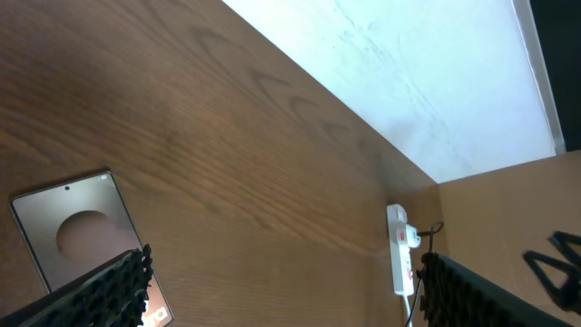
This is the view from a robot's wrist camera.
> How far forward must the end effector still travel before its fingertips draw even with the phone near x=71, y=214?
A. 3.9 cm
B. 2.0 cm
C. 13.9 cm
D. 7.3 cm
C
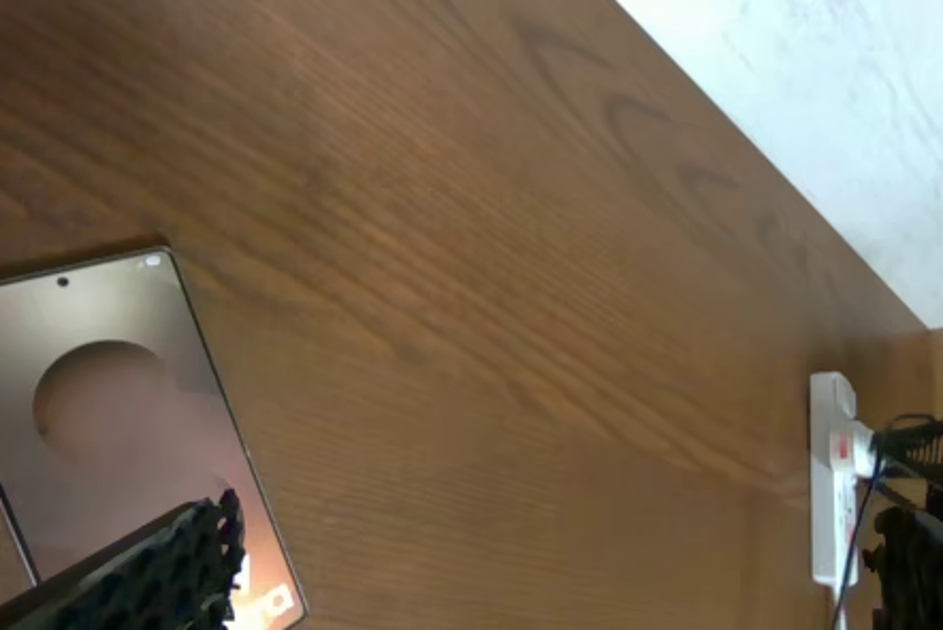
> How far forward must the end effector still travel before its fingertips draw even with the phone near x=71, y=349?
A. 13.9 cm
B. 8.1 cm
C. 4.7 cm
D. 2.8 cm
A
